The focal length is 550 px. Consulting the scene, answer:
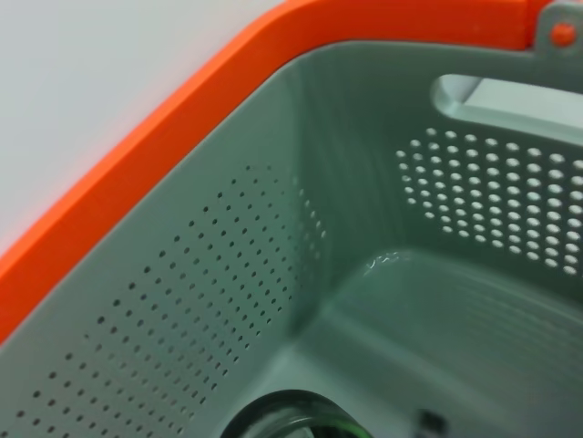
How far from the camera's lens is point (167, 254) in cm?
26.3

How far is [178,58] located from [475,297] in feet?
0.73

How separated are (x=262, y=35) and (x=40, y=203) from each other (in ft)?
0.40

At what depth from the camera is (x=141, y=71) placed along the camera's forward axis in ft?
0.77

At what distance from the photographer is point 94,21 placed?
213 millimetres

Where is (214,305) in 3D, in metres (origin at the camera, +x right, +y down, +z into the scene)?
(-0.038, 0.045, 0.300)

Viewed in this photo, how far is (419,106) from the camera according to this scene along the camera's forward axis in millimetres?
267

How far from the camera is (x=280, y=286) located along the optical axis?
1.093 feet

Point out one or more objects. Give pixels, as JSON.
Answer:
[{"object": "dark glossy teacup", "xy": [291, 418]}]

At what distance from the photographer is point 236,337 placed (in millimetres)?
325

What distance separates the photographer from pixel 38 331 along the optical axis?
232mm

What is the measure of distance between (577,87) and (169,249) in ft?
0.60

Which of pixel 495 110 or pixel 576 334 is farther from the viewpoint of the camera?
pixel 576 334

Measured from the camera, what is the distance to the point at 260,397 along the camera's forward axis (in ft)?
1.09

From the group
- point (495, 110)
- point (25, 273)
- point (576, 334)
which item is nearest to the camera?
point (25, 273)

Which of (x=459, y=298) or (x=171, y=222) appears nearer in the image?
(x=171, y=222)

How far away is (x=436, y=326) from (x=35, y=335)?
0.22m

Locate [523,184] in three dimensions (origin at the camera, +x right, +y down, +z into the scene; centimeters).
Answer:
(11.4, -1.8, 26.8)
